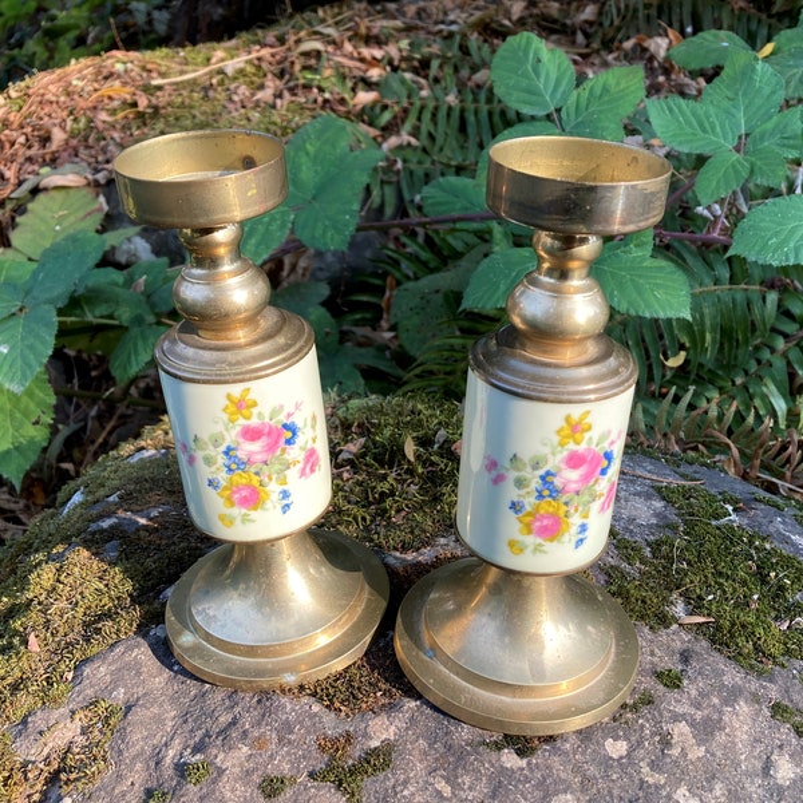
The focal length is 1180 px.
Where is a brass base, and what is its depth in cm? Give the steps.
Pixel: (515, 649)
Opposite edges: (398, 625), (633, 671)
Apparent size = sqrt((633 - 398)**2 + (671 - 625)**2) = 239 px
Physical size ~ 8.2 cm
Distance from the camera = focal length * physical size / apparent size = 1180 * 8.2 / 239 = 40.5 cm
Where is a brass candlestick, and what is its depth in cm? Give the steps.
Pixel: (541, 462)
Opposite edges: (505, 731), (581, 141)
Apparent size = sqrt((581 - 505)**2 + (731 - 141)**2) = 595 px
Physical size ~ 18.8 cm
Distance from the camera = focal length * physical size / apparent size = 1180 * 18.8 / 595 = 37.3 cm
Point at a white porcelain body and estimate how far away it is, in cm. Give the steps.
Pixel: (540, 478)
Opposite edges: (526, 572), (550, 403)
Apparent size = sqrt((550 - 526)**2 + (572 - 403)**2) = 171 px
Physical size ~ 5.4 cm
Distance from the camera = focal length * physical size / apparent size = 1180 * 5.4 / 171 = 37.3 cm
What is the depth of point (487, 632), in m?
0.405
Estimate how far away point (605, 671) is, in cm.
40.6
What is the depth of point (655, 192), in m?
0.334
